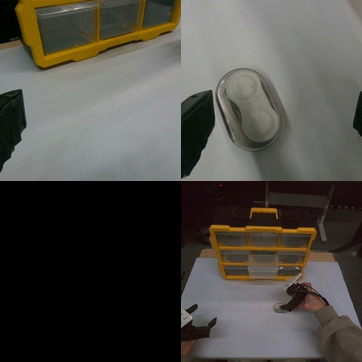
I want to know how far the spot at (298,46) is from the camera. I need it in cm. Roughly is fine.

15 cm

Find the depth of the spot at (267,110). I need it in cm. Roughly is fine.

12 cm

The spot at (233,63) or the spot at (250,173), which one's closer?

The spot at (250,173)

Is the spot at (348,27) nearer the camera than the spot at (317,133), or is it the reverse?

The spot at (317,133)

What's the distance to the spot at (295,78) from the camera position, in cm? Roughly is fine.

14 cm

